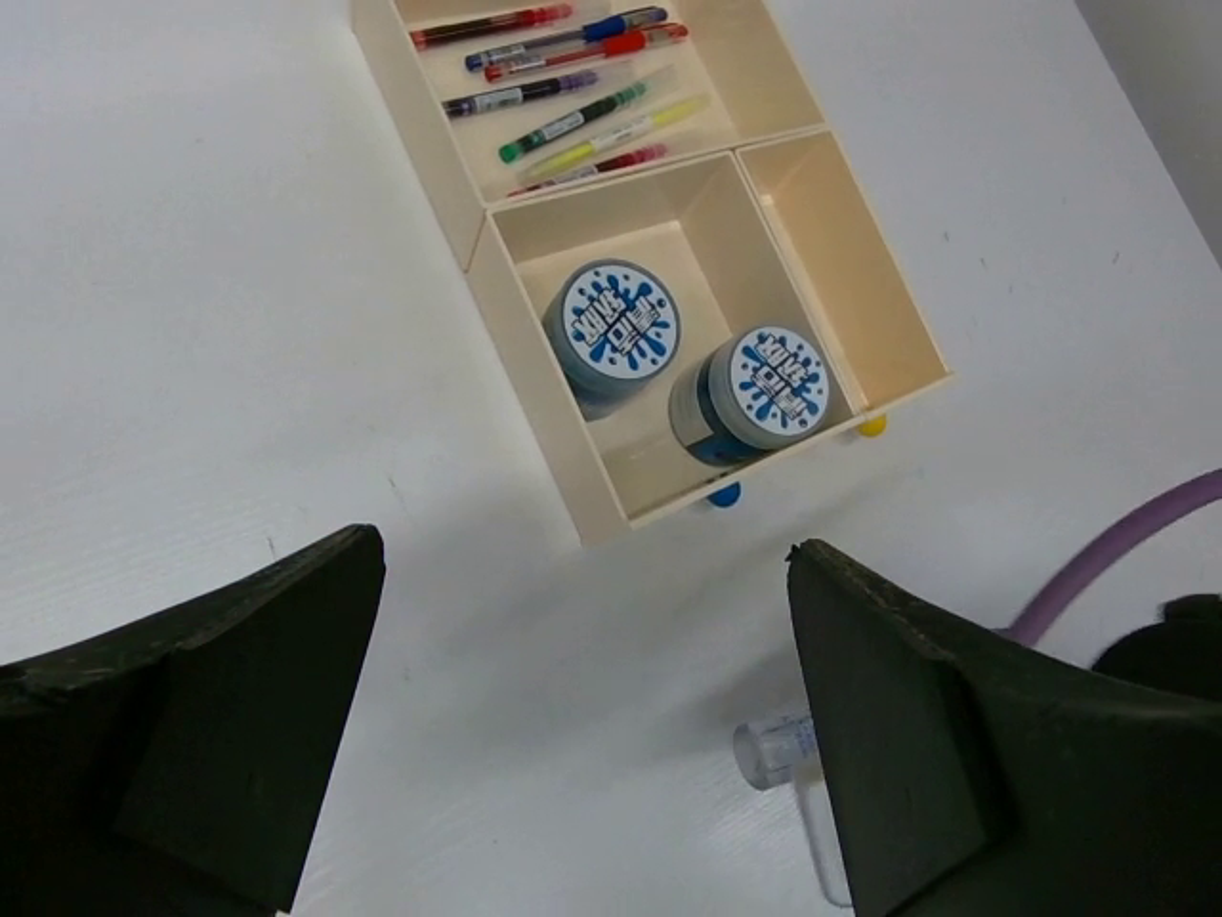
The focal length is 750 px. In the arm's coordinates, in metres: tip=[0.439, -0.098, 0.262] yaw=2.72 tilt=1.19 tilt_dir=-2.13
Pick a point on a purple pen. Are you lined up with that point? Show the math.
Purple pen: at (579, 81)
Where the gripper would land if lowered straight down: (439, 631)
Error right in the picture ~ 0.057 m
Error up in the picture ~ 0.335 m
Picture right, in the arm's axes = (cos(yaw), sin(yaw)) = (cos(2.72), sin(2.72)) = (-0.912, 0.409)
Picture up, in the arm's axes = (-sin(yaw), cos(yaw)) = (-0.409, -0.912)
Move = error right * picture right + error up * picture up = 0.057 * (-0.912, 0.409) + 0.335 * (-0.409, -0.912) = (-0.189, -0.282) m
Target = tip + move = (0.439, -0.098) + (-0.189, -0.282) = (0.250, -0.380) m
Length of the move = sqrt((-0.189)**2 + (-0.282)**2) = 0.339 m
Lined up (within 0.02 m)? 0.339 >= 0.02, so no
